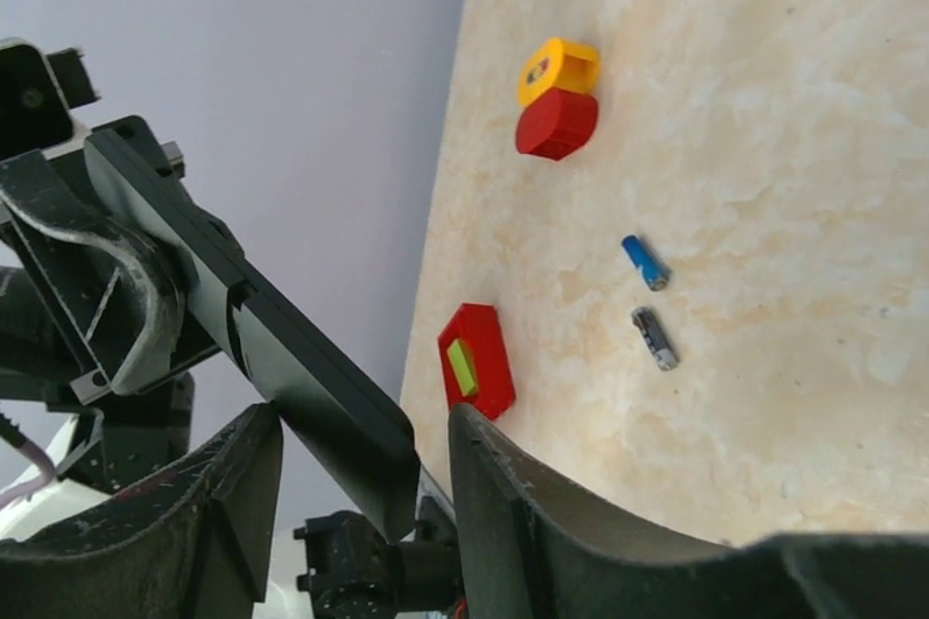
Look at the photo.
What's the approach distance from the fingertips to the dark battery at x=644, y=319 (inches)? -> 5.9 inches
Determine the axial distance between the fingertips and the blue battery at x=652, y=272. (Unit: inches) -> 6.6 inches
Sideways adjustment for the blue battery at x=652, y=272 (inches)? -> right 6.5 inches
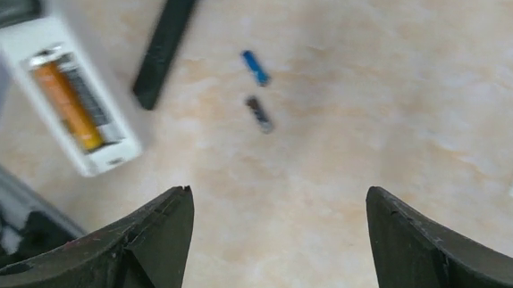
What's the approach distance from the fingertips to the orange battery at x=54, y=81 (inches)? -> 2.0 inches
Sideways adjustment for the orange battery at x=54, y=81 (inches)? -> left 4.0 inches
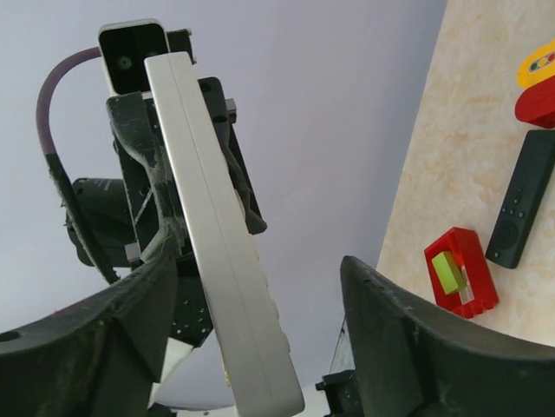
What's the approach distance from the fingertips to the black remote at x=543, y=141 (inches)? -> 8.8 inches
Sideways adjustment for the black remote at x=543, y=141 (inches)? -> right 11.5 inches
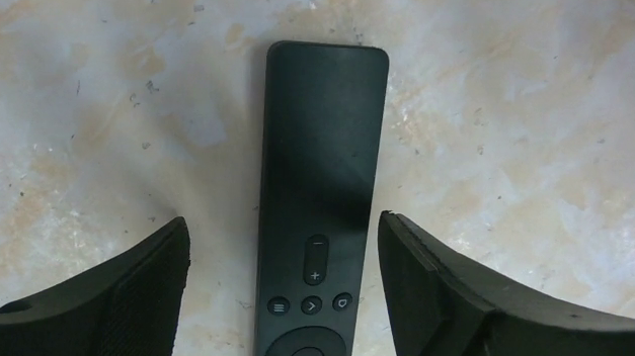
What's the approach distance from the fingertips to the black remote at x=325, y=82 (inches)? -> 1.0 inches
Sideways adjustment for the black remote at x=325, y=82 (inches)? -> right 0.4 inches
